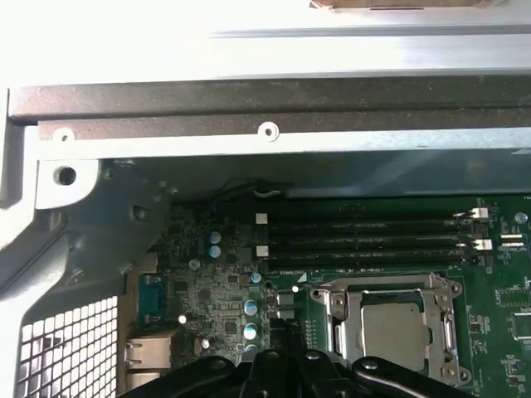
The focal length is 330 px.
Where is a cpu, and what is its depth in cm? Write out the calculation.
Location: (397, 334)
Endpoints: (362, 337), (429, 337)
Size in the image = 429 - 362 = 67 px
Real size: about 4.4 cm
Distance from the camera = focal length * real size / size in the image = 330 * 4.4 / 67 = 21.7 cm
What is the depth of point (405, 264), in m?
0.221
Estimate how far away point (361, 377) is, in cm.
10.2
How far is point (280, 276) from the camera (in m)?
0.221
